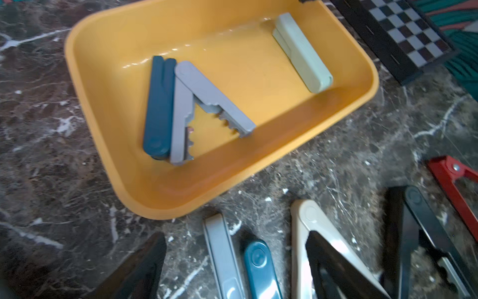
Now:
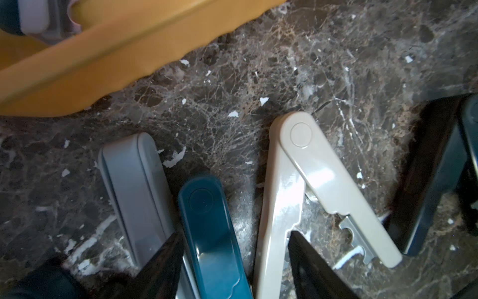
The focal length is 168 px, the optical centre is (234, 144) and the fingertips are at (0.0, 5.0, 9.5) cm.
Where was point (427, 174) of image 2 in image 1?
[396, 239]
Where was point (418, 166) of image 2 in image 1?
[391, 233]
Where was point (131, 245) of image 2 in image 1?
[220, 286]
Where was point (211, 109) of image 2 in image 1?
[255, 197]
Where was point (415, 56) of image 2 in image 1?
[371, 161]
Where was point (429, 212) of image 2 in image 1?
[406, 268]
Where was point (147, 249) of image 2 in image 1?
[229, 289]
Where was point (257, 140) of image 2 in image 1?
[283, 215]
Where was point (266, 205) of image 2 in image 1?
[294, 264]
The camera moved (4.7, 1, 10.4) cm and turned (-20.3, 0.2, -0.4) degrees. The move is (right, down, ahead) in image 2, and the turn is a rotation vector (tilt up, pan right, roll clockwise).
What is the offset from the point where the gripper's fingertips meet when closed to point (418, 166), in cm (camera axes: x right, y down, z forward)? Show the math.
In image 1: (391, 233)
Lens distortion: small
Without the rotation = (391, 233) rotated by (20.3, -0.2, 0.4) degrees = (373, 167)
Shift in x = 373 - 418 = -45 px
Pixels from centre = 373 - 234 = 139 px
Depth = (focal length * move right - pixels from centre * move ahead) / shift = (168 * 4.7 - 139 * 10.4) / (-45) = (789.6 - 1445.6) / (-45) = -656 / (-45) = 14.6 cm
Right of the camera ~ 16.1 cm
Down from the camera ~ 1.8 cm
Offset = (right, down, depth) - fingertips = (16.1, 1.8, 14.6) - (0.0, 5.0, 9.5) = (16.1, -3.2, 5.1) cm
Is that point where the fingertips would close? no
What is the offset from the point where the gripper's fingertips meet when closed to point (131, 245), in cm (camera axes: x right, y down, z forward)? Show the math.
In image 1: (220, 286)
Lens distortion: small
Without the rotation = (220, 286) rotated by (20.3, -0.2, 0.4) degrees = (221, 205)
Shift in x = 221 - 131 = 90 px
Pixels from centre = 221 - 234 = -13 px
Depth = (focal length * move right - pixels from centre * move ahead) / shift = (168 * 4.7 - (-13) * 10.4) / 90 = (789.6 - (-135.2)) / 90 = 924.8 / 90 = 10.3 cm
Right of the camera ~ -6.4 cm
Down from the camera ~ 5.8 cm
Offset = (right, down, depth) - fingertips = (-6.4, 5.8, 10.3) - (0.0, 5.0, 9.5) = (-6.4, 0.8, 0.8) cm
Is that point where the fingertips would close? no
